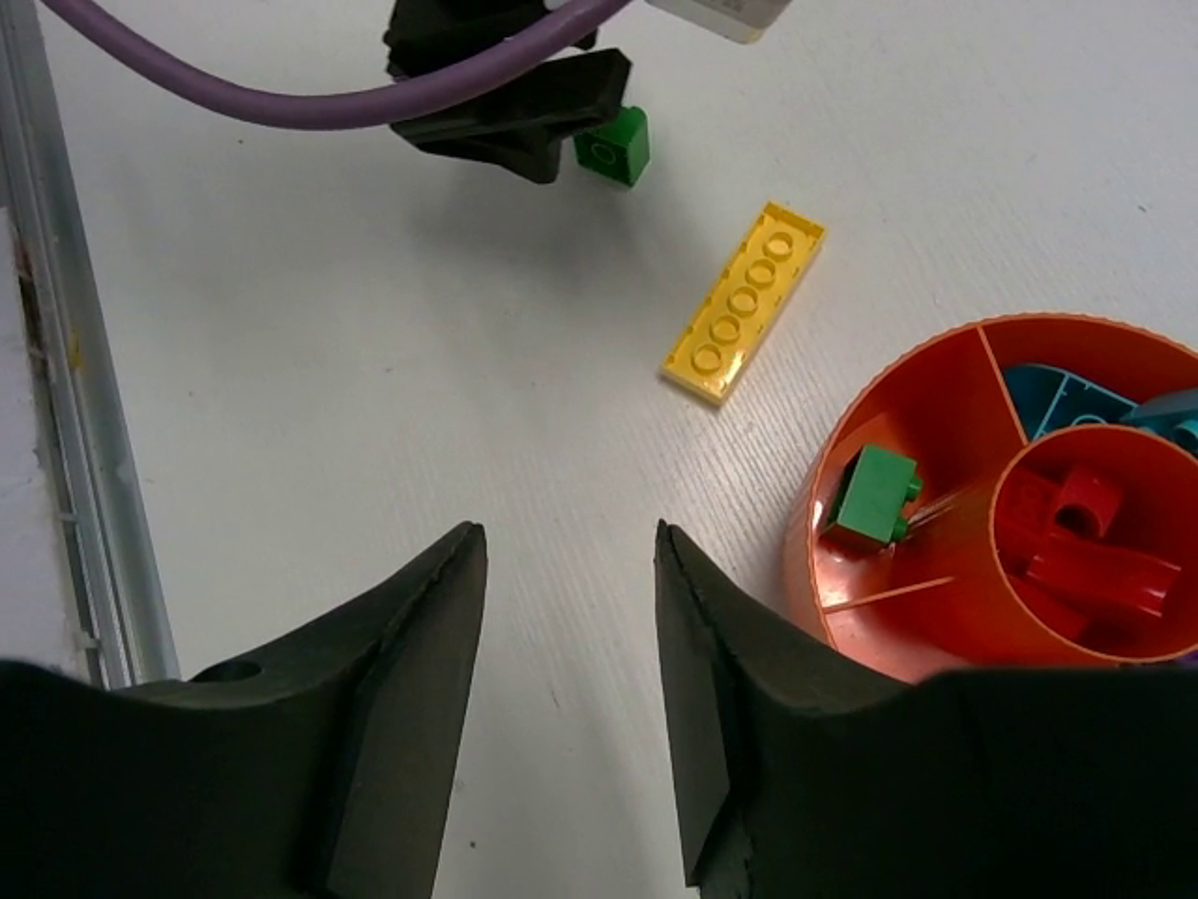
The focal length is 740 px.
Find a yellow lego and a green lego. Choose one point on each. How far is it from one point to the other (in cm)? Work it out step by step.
Yellow lego: pixel (714, 351), depth ≈ 32.7 cm
Green lego: pixel (613, 148), depth ≈ 34.1 cm
Gap in the image plane ≈ 10.6 cm
Depth gap = 34.1 - 32.7 = 1.4 cm
Straight-line distance = √(gap in the image plane² + depth gap²) = √(10.6² + 1.4²) = 10.7 cm
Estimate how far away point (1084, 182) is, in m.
0.335
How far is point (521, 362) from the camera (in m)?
0.345
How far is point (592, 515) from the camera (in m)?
0.323
